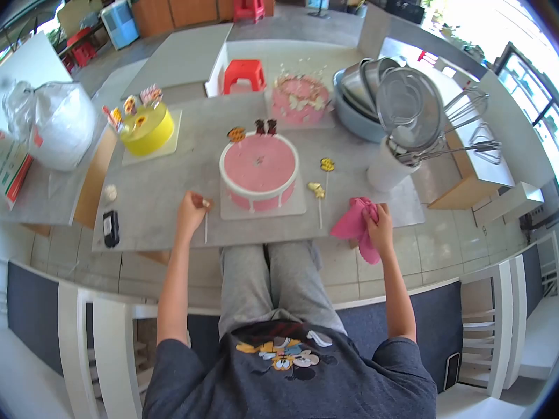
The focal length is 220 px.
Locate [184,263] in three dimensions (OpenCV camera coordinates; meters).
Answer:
(-0.187, 0.105, 0.385)

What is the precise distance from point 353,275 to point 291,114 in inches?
29.56

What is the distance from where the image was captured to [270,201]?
0.521 meters

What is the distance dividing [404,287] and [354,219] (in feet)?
0.657

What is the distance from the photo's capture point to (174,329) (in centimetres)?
30.4

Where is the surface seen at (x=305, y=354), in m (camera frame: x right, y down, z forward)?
(0.042, 0.219, 0.271)

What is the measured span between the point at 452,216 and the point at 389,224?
112.0cm

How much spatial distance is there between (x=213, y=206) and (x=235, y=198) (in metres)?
0.057

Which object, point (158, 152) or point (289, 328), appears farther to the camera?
point (158, 152)

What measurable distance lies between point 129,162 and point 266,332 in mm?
646

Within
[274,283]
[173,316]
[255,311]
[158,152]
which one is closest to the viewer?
[173,316]

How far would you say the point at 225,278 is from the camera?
496mm

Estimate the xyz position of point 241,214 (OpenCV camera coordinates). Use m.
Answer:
(-0.090, 0.012, 0.514)

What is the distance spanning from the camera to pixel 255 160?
1.556 feet

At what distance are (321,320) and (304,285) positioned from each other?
0.099 metres

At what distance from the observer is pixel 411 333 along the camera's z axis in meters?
0.322

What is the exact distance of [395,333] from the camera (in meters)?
0.341

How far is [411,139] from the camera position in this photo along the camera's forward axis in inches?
16.53

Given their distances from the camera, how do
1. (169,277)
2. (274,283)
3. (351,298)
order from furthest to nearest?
1. (351,298)
2. (274,283)
3. (169,277)

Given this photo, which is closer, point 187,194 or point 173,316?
point 173,316

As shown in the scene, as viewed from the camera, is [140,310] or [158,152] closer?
[140,310]

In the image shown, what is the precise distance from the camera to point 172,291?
0.346 metres

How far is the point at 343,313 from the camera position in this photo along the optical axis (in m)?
0.609
